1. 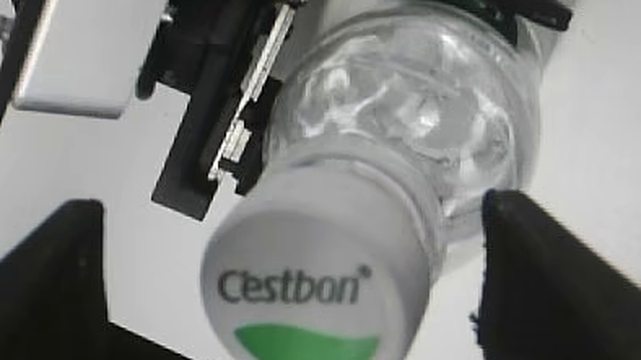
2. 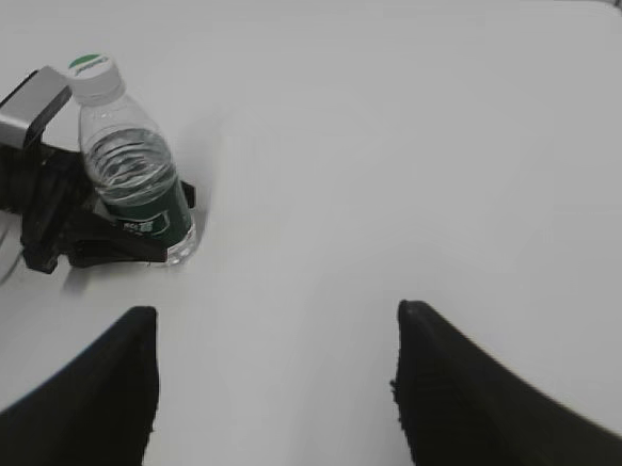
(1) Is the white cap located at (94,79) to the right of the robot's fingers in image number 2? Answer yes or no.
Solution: no
